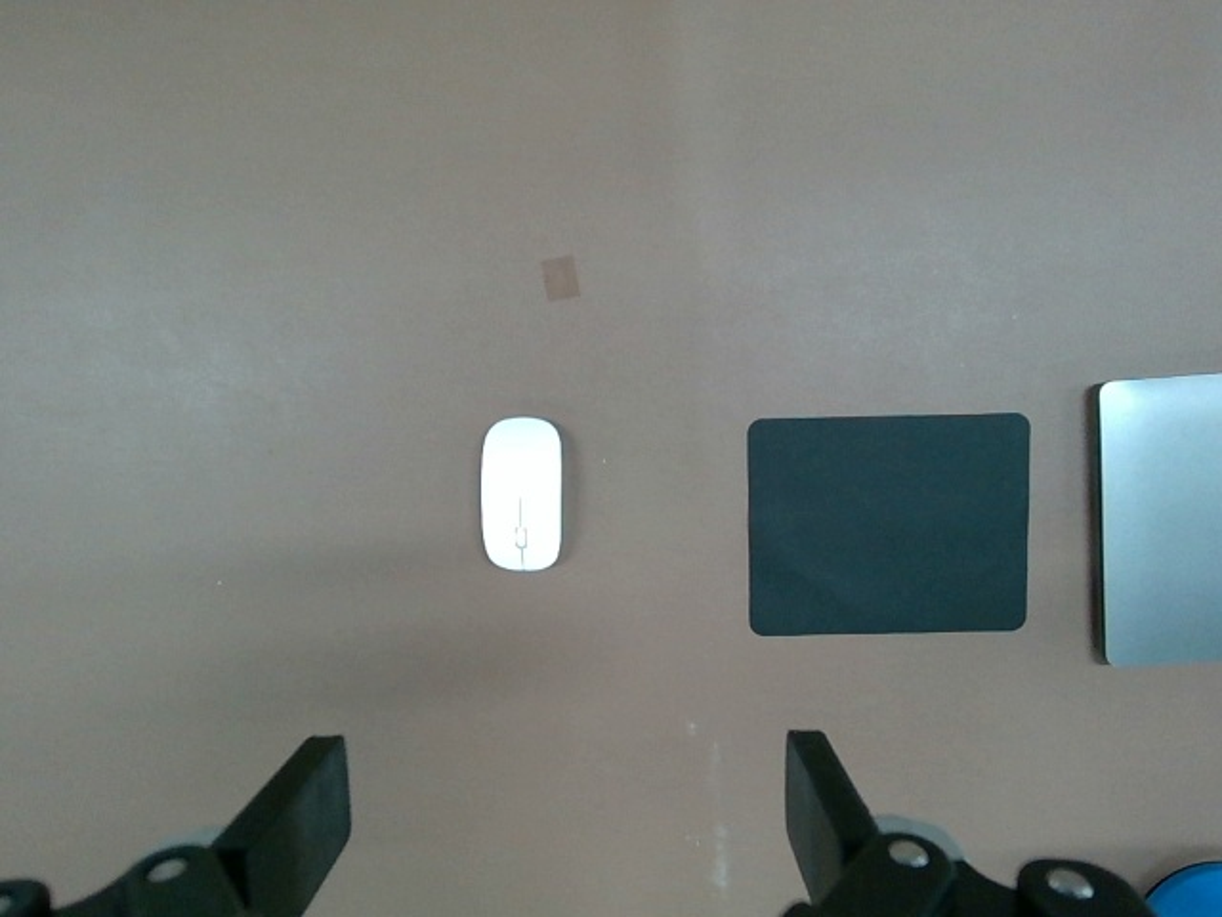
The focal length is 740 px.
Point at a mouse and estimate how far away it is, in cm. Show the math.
Pixel: (524, 463)
Edge pixels: (522, 417), (522, 570)
Apparent span = 570 - 417 = 153 px
Real span ≈ 11.2 cm
Distance from the camera = focal length · real span / apparent span = 740 · 11.2 / 153 = 54.2 cm
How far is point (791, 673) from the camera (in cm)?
55.5
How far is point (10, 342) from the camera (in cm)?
55.1
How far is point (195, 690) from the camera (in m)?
0.57
